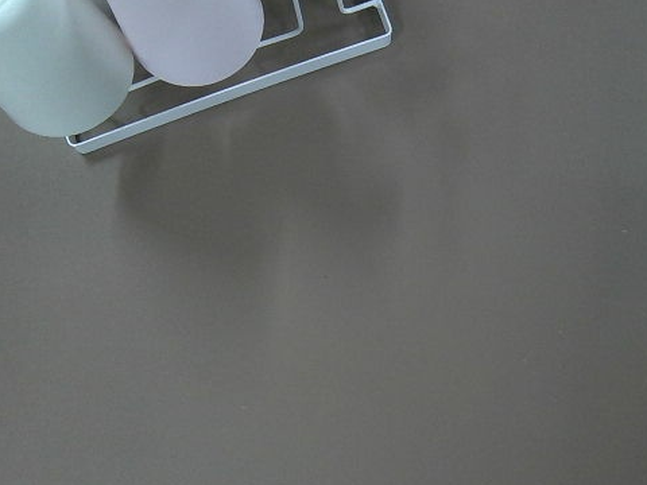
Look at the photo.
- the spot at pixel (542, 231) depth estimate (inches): 16
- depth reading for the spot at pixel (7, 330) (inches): 17
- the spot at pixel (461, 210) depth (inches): 16
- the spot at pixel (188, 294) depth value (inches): 16
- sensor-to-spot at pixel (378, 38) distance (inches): 17
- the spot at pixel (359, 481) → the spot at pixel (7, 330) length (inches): 10
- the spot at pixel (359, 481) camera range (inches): 15
